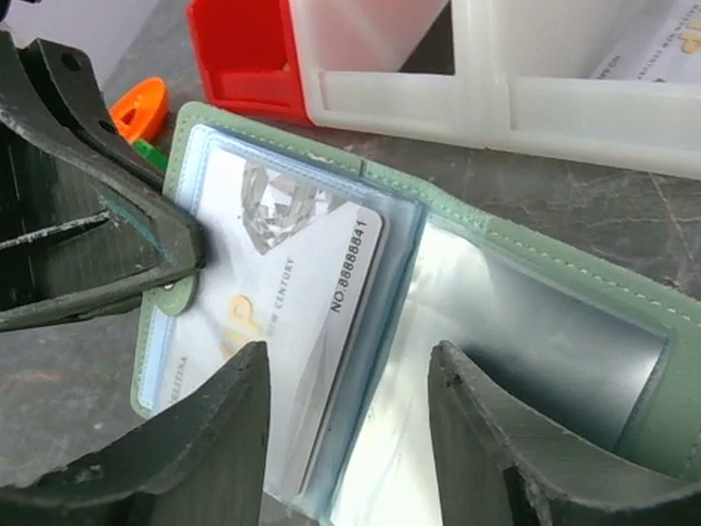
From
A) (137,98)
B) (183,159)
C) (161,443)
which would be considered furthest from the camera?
(137,98)

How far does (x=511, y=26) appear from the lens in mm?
242

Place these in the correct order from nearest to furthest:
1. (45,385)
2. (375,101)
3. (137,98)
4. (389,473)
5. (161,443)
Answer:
(161,443), (389,473), (375,101), (45,385), (137,98)

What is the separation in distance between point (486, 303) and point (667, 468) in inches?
1.89

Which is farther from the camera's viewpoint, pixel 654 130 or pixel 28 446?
pixel 28 446

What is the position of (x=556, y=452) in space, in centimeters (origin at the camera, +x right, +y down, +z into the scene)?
(2.7, 2.5, 8.3)

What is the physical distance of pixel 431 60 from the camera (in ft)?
1.172

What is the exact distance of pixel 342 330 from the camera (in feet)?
0.530

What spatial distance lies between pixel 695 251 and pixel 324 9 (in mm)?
211

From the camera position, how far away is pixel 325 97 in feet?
1.099

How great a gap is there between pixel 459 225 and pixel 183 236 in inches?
3.02

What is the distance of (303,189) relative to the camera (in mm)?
164

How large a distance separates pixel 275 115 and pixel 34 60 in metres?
0.167

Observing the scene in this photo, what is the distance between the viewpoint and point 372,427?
0.526ft

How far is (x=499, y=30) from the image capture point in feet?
0.784

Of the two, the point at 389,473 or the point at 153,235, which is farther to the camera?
the point at 153,235

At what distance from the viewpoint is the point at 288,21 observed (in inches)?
12.99

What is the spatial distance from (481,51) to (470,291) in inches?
5.27

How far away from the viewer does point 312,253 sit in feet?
0.539

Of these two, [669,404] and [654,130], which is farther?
[654,130]

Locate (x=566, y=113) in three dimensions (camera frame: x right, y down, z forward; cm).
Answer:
(7.7, -5.3, 22.9)

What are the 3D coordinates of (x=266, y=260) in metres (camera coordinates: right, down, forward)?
(-0.022, -0.001, 0.171)

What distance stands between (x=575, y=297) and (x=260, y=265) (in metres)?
0.082
